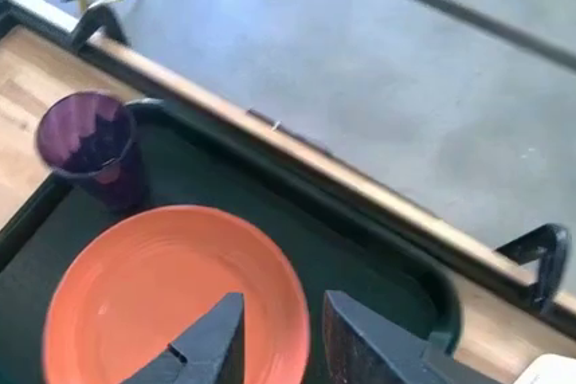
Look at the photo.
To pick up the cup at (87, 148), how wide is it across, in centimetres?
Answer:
approximately 10.6 cm
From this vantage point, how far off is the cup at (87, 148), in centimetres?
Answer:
approximately 44.3 cm
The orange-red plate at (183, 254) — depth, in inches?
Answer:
approximately 18.1 in
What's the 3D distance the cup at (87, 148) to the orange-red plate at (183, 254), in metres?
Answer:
approximately 0.146 m
